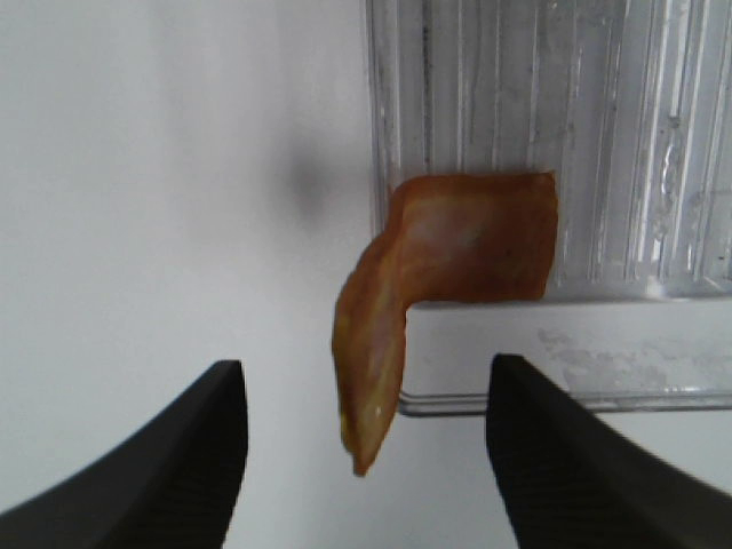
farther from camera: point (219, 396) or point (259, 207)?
I think point (259, 207).

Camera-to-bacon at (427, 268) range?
It's roughly 18.5 centimetres from the lens.

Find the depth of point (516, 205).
The depth is 17.9 centimetres.

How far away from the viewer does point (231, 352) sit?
Depth: 20.3 centimetres.

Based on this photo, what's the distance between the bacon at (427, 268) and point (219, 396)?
Best guess: 9.9 centimetres.

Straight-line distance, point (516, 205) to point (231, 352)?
That's roughly 11.1 centimetres.

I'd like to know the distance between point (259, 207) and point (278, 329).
Approximately 4.5 centimetres.

